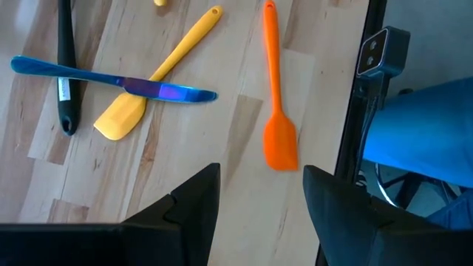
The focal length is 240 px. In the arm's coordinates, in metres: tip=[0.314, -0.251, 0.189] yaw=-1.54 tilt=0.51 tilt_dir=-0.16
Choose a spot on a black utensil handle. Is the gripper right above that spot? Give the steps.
Black utensil handle: at (68, 85)
Spot straight below the gripper: (231, 173)
Gap right in the image ≈ -0.191 m
Gap up in the image ≈ 0.102 m
Image right, in the arm's axes = (cos(yaw), sin(yaw)) = (cos(-1.54), sin(-1.54)) = (0.031, -1.000)
Image up, in the arm's axes = (-sin(yaw), cos(yaw)) = (1.000, 0.031)
Move = gap right * image right + gap up * image up = -0.191 * (0.031, -1.000) + 0.102 * (1.000, 0.031) = (0.096, 0.194) m
Target = tip + move = (0.314, -0.251) + (0.096, 0.194) = (0.410, -0.057) m
Length of the move = sqrt(0.096^2 + 0.194^2) = 0.216 m
Lined up (within 0.02 m)? 0.216 >= 0.02, so no
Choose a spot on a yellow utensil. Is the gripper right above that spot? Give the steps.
Yellow utensil: at (119, 119)
Spot straight below the gripper: (231, 173)
Gap right in the image ≈ -0.133 m
Gap up in the image ≈ 0.063 m
Image right, in the arm's axes = (cos(yaw), sin(yaw)) = (cos(-1.54), sin(-1.54)) = (0.031, -1.000)
Image up, in the arm's axes = (-sin(yaw), cos(yaw)) = (1.000, 0.031)
Move = gap right * image right + gap up * image up = -0.133 * (0.031, -1.000) + 0.063 * (1.000, 0.031) = (0.059, 0.135) m
Target = tip + move = (0.314, -0.251) + (0.059, 0.135) = (0.373, -0.116) m
Length of the move = sqrt(0.059^2 + 0.135^2) = 0.147 m
Lined up (within 0.02 m)? 0.147 >= 0.02, so no
